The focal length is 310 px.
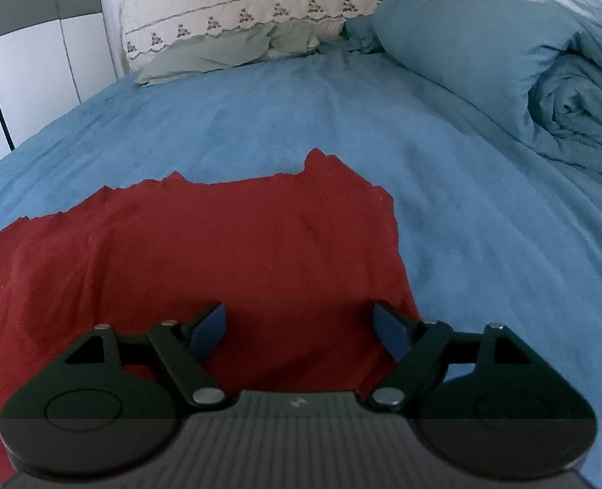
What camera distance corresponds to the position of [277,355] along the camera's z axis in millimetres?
122

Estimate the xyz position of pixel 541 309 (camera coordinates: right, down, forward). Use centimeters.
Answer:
(13.3, 3.6, 12.8)

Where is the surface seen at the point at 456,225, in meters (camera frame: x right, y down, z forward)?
(0.104, -0.013, 0.186)

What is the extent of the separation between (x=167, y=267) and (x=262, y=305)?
6.0 cm

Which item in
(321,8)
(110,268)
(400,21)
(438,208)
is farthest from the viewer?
(321,8)

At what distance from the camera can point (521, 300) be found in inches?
5.33

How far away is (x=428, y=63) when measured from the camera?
0.472m

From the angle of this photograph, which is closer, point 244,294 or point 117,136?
point 244,294

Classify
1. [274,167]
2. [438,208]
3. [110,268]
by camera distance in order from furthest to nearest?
1. [274,167]
2. [438,208]
3. [110,268]

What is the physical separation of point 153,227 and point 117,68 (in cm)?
172.3

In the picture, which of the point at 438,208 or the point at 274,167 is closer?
the point at 438,208

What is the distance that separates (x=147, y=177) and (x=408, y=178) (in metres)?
0.250

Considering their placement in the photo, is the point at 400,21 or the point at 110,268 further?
the point at 400,21

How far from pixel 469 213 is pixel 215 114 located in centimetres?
39.2

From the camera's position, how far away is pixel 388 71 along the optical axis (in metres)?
0.632

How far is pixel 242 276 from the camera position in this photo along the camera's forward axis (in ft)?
0.493

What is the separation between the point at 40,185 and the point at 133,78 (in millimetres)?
994

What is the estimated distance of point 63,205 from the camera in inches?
10.37

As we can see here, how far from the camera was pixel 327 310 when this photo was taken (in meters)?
0.133

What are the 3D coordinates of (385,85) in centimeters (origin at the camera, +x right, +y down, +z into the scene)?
(16.0, -29.8, 50.7)

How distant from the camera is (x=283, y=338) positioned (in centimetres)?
12.7

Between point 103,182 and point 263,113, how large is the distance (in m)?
0.241

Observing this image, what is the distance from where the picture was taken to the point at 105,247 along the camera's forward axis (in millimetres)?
162
